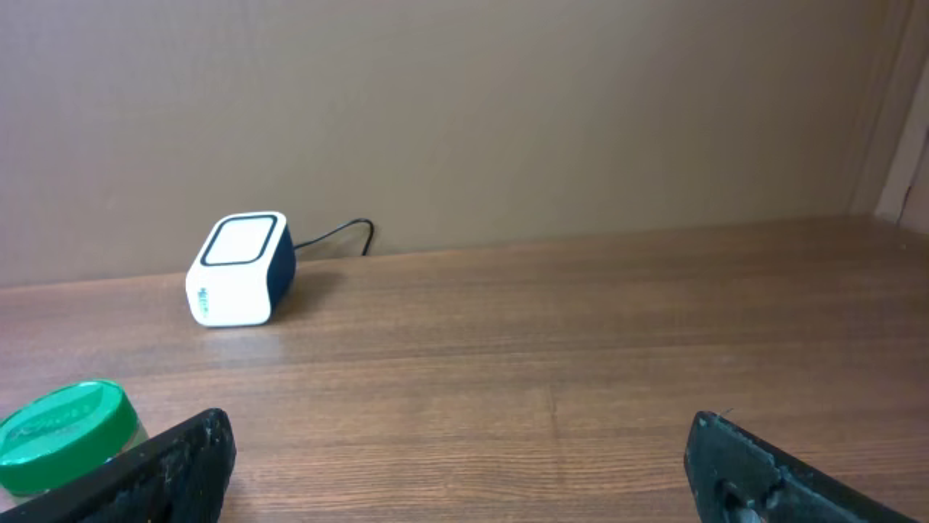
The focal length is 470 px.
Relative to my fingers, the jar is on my left.
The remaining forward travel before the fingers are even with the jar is 12.0 cm.
